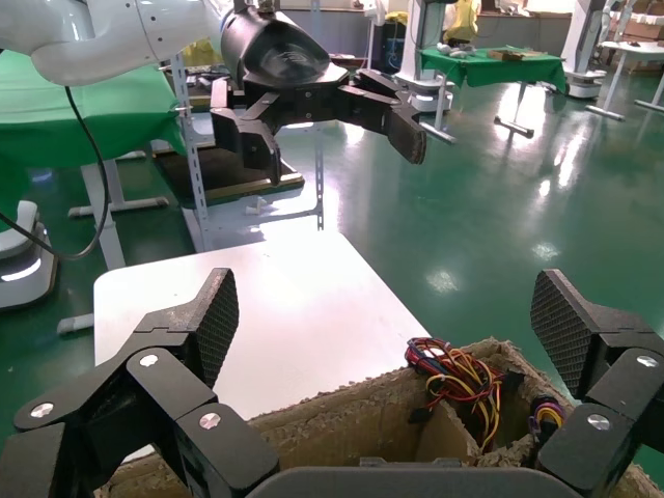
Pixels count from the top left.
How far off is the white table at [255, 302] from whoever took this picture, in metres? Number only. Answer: 0.937
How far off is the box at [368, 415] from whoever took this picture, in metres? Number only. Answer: 0.427
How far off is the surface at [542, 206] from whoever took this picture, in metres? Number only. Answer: 2.745
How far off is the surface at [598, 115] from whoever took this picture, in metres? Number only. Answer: 4.392
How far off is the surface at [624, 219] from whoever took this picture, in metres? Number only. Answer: 2.644
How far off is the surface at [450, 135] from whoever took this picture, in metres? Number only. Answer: 3.837
